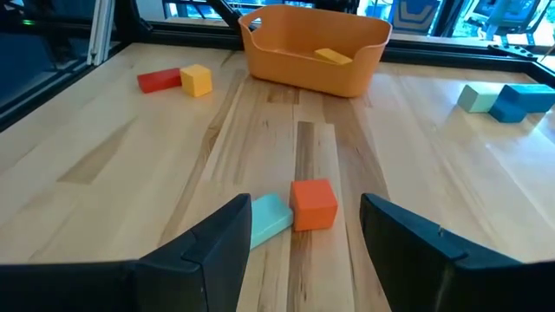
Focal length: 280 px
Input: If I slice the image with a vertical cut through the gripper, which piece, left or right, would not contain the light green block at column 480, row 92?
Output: left
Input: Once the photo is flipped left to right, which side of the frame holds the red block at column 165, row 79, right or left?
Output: right
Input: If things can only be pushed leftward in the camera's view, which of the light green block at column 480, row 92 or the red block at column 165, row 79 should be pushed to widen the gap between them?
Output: the red block
